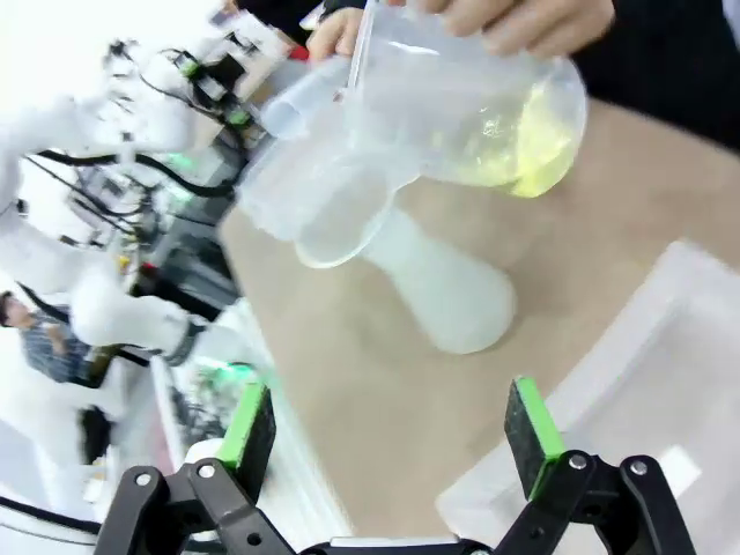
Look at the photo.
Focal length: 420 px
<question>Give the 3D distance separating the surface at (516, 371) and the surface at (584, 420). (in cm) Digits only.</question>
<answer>8.6</answer>
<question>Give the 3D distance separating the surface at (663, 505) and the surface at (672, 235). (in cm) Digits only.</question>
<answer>37.0</answer>
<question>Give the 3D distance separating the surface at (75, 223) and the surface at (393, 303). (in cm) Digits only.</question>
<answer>417.7</answer>
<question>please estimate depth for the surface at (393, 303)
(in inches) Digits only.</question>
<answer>20.7</answer>
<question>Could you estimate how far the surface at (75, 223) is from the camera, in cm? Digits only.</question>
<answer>340.7</answer>
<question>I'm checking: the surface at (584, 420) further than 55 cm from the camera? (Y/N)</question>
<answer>N</answer>
